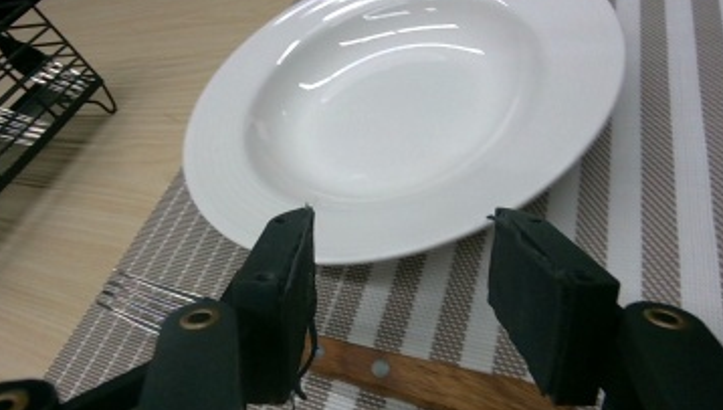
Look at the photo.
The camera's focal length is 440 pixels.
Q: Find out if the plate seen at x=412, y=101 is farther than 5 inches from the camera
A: yes
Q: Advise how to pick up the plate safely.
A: Grip it firmly by its wide rim and keep it level, since its glossy surface could be slippery and it may break if dropped.
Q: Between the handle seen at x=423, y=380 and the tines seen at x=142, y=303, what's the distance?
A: 6.0 inches
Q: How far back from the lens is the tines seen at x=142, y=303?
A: 8.7 inches
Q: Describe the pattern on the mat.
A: It has alternating pale stripes and woven-looking grey-brown stripes.
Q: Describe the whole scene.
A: A glossy white plate rests on a striped mat on a light wood-look surface, with metal tines to its left and a riveted wooden handle in front of it. A black wire rack holding some shiny metal items stands at the upper left. Two dark gripper fingers reach in from the bottom of the view.
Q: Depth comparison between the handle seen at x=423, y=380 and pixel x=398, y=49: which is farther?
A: pixel x=398, y=49
